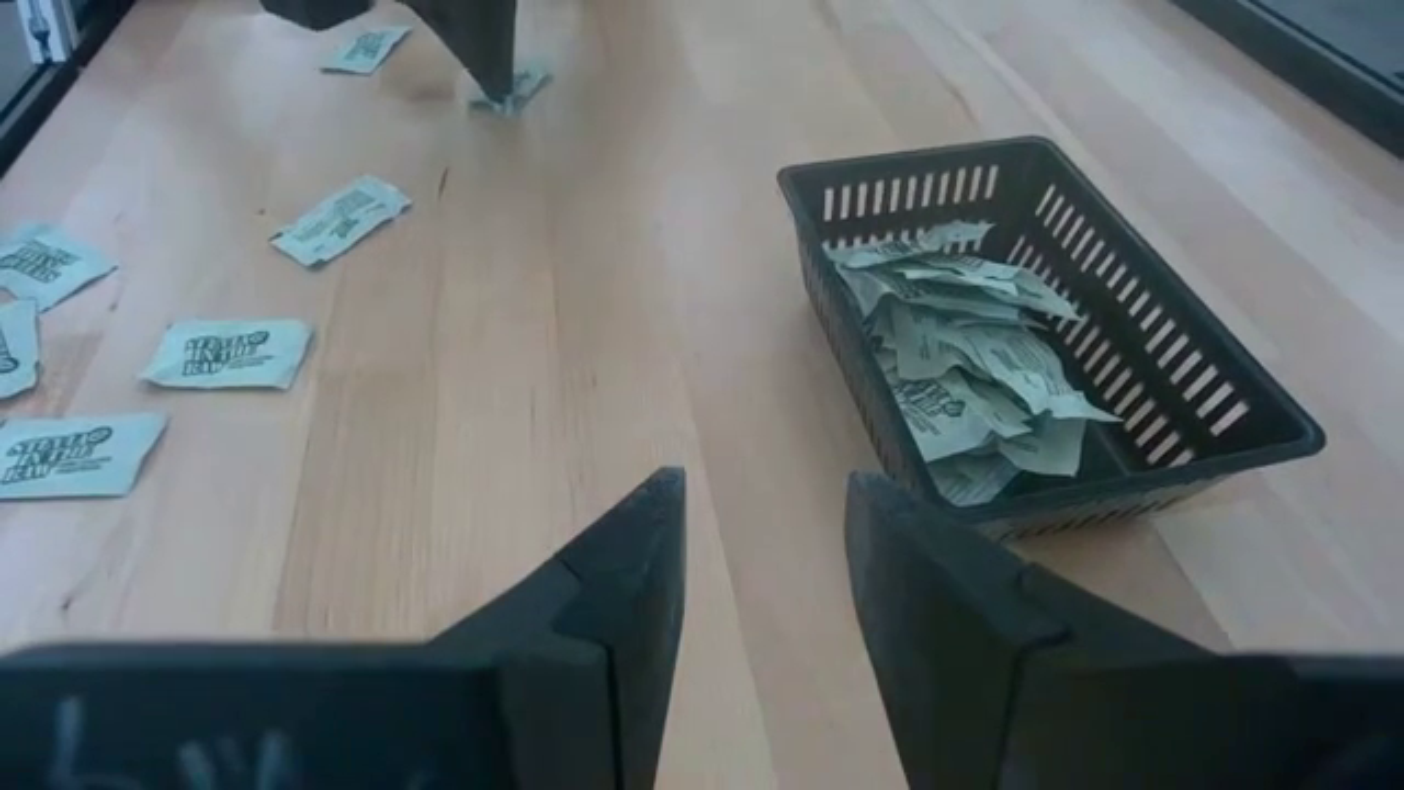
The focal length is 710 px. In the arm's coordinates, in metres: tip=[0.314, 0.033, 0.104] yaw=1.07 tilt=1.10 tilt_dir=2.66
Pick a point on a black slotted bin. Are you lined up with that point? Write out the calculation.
Black slotted bin: pixel (1157, 363)
Spot straight below the gripper: (759, 742)
Error right in the image ~ 0.138 m
Error up in the image ~ 0.105 m
Image right, in the arm's axes = (cos(yaw), sin(yaw)) = (cos(1.07), sin(1.07)) = (0.480, 0.877)
Image up, in the arm's axes = (-sin(yaw), cos(yaw)) = (-0.877, 0.480)
Move = error right * image right + error up * image up = 0.138 * (0.480, 0.877) + 0.105 * (-0.877, 0.480) = (-0.026, 0.171) m
New position = tip + move = (0.314, 0.033) + (-0.026, 0.171) = (0.288, 0.204) m
Distance to move = sqrt((-0.026)**2 + 0.171**2) = 0.173 m
Lined up (within 0.02 m)? 0.173 >= 0.02, so no
